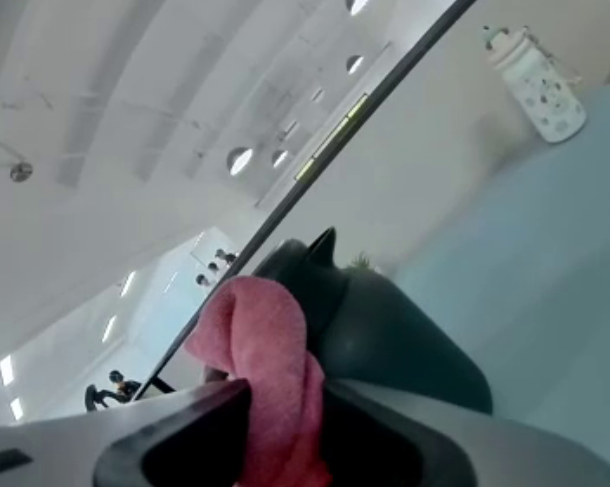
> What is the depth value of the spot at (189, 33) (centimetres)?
273.5 centimetres
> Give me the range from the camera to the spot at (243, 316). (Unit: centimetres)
9.6 centimetres
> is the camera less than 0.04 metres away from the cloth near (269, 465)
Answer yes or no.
No
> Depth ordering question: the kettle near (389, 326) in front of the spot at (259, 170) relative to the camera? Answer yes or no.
Yes
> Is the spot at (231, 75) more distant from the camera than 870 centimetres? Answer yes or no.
No
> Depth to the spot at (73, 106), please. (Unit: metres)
2.064 metres
